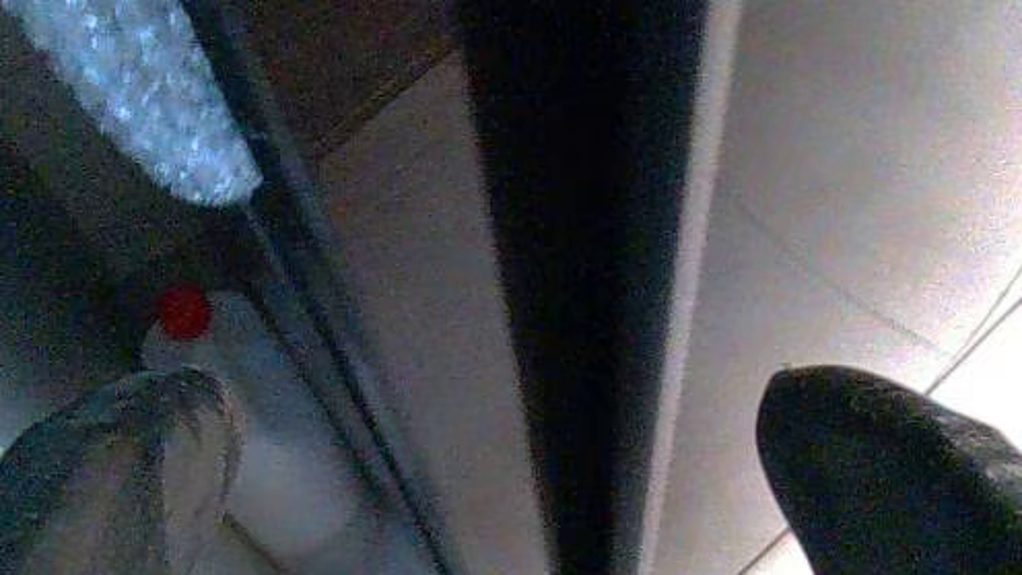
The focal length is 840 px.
Input: For the red cap, is its width over 0.02 m? Return JSON.
Output: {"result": true}
Input: Work out how far the red cap is from the camera's viewpoint. In m, please. Return JSON.
Output: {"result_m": 0.560}
